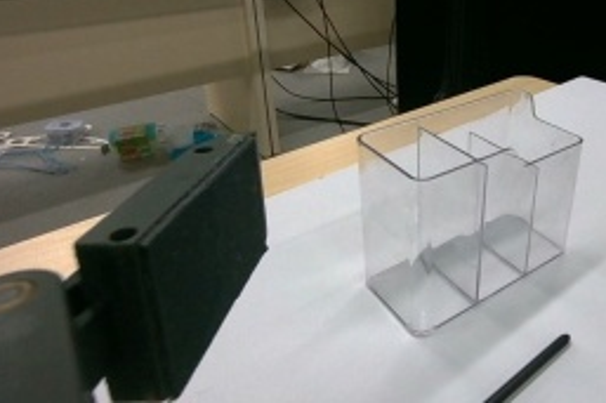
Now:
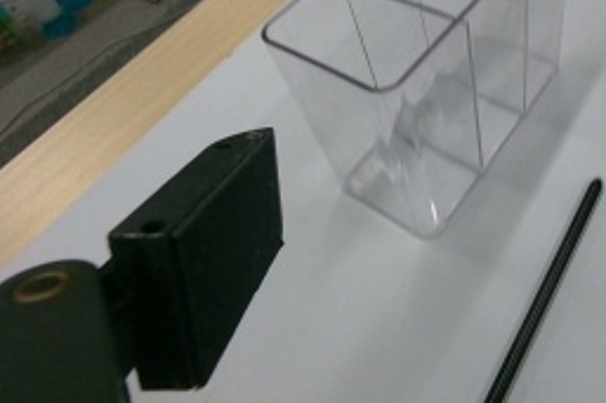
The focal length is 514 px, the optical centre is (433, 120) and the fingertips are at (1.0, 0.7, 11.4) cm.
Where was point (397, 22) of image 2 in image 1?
[445, 160]
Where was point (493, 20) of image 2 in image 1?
[508, 179]
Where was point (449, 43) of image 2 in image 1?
[470, 172]
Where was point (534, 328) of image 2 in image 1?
out of view
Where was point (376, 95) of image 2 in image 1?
[415, 183]
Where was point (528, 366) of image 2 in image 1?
out of view
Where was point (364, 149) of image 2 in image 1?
[393, 262]
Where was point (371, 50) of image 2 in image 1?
[422, 161]
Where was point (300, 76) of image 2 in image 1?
[370, 170]
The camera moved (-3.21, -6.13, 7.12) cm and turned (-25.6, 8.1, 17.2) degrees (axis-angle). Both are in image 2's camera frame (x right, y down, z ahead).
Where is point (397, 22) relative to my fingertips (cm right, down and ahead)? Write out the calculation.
In image 1: (445, 160)
Lens distortion: small
Without the rotation = (445, 160) rotated by (25.6, -8.1, -17.2) degrees = (346, -70)
Shift in y = -70 − 22 = -92 px
Pixels from centre = -70 − 120 = -190 px
Depth = (focal length × move down − pixels from centre × move ahead) ÷ shift = (514 × (-6.13) − (-190) × 7.12) ÷ (-92) = (-3150.82 − (-1352.8)) ÷ (-92) = -1798.02 ÷ (-92) = 19.5 cm
Right of the camera = (x − centre x) × depth ÷ focal length = (397 − 433) × 19.5 ÷ 514 = -1.4 cm
Down from the camera = (y − centre y) × depth ÷ focal length = (22 − 120) × 19.5 ÷ 514 = -3.7 cm
Offset = (right, down, depth) − fingertips = (-1.4, -3.7, 19.5) − (1.0, 0.7, 11.4) = (-2.4, -4.4, 8.1) cm
Between the fingers? no
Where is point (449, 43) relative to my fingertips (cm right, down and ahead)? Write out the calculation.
In image 1: (470, 172)
Lens distortion: small
Without the rotation = (470, 172) rotated by (25.6, -8.1, -17.2) degrees = (375, -65)
Shift in y = -65 − 43 = -108 px
Pixels from centre = -65 − 120 = -185 px
Depth = (focal length × move down − pixels from centre × move ahead) ÷ shift = (514 × (-6.13) − (-185) × 7.12) ÷ (-108) = (-3150.82 − (-1317.2)) ÷ (-108) = -1833.62 ÷ (-108) = 17.0 cm
Right of the camera = (x − centre x) × depth ÷ focal length = (449 − 433) × 17.0 ÷ 514 = 0.5 cm
Down from the camera = (y − centre y) × depth ÷ focal length = (43 − 120) × 17.0 ÷ 514 = -2.5 cm
Offset = (right, down, depth) − fingertips = (0.5, -2.5, 17.0) − (1.0, 0.7, 11.4) = (-0.5, -3.2, 5.6) cm
Between the fingers? no
